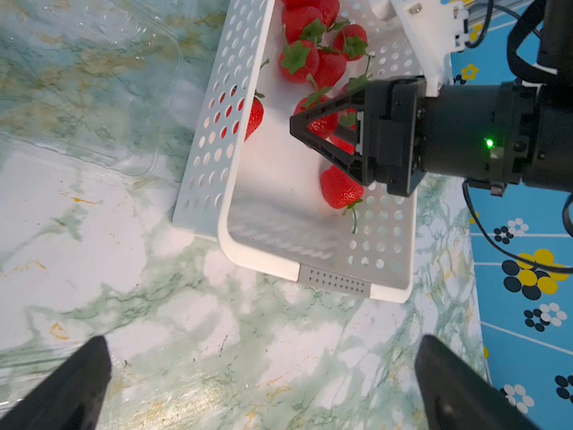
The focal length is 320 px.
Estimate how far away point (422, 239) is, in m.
0.484
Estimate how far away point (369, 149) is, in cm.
20.8
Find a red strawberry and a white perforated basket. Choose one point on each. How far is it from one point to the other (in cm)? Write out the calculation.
Red strawberry: pixel (300, 55), depth ≈ 29.4 cm
White perforated basket: pixel (252, 203), depth ≈ 28.7 cm
Offset in the image plane ≈ 13.3 cm
Depth offset = 29.4 - 28.7 = 0.7 cm
Distance = sqrt(offset in the image plane^2 + depth offset^2) = sqrt(13.3^2 + 0.7^2) = 13.3 cm
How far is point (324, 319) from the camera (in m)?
0.331
